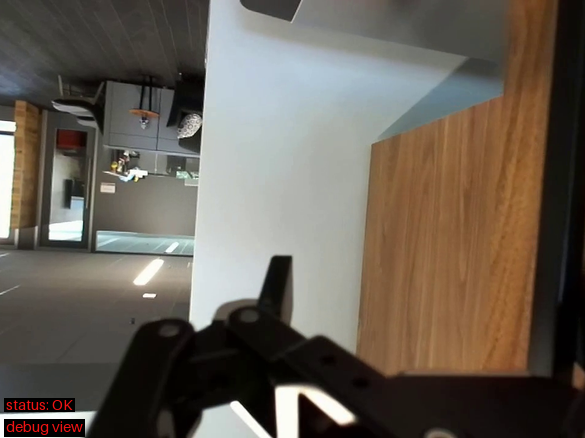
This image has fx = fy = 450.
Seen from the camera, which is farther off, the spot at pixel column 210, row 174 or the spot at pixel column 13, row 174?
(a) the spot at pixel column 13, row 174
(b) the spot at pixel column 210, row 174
a
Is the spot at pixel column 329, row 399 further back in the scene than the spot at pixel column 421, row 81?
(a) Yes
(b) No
b
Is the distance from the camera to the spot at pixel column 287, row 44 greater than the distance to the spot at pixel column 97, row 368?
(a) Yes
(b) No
b
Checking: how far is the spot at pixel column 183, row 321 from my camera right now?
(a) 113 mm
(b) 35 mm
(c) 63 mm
a
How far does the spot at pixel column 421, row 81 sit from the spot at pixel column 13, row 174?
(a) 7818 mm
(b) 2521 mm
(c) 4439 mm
a
